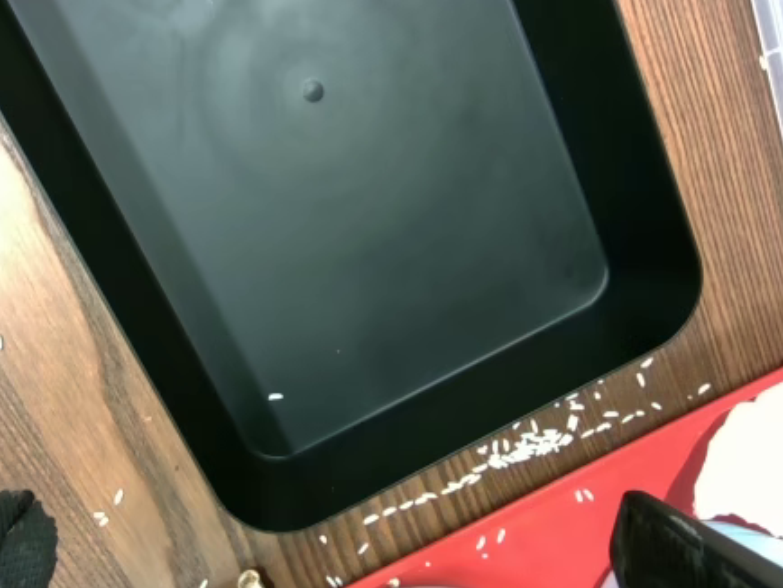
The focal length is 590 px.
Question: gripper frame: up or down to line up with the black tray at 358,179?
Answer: up

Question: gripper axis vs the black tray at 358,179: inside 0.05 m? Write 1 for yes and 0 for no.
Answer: 1

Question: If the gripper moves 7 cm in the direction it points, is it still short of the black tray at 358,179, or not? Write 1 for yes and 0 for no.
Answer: 1

